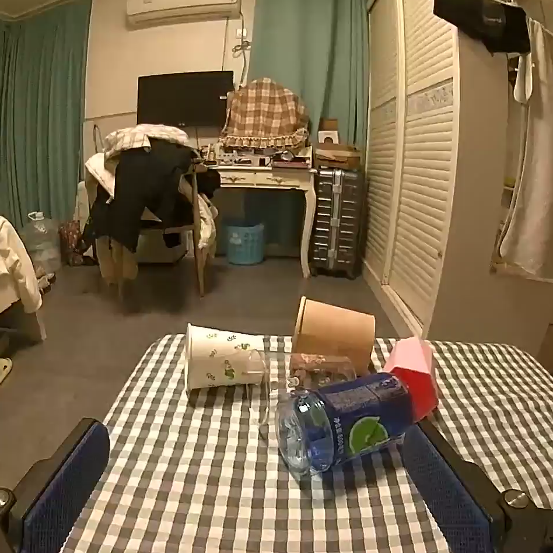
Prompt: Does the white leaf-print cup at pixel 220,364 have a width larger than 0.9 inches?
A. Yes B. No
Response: A

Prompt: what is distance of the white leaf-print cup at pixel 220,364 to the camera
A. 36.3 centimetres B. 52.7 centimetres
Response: A

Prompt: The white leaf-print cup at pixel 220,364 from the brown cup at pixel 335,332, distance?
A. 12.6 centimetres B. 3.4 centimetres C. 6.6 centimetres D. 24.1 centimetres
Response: A

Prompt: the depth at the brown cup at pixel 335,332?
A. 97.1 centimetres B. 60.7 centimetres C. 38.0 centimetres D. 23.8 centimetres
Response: C

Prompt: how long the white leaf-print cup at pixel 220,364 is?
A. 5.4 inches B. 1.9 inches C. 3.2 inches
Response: C

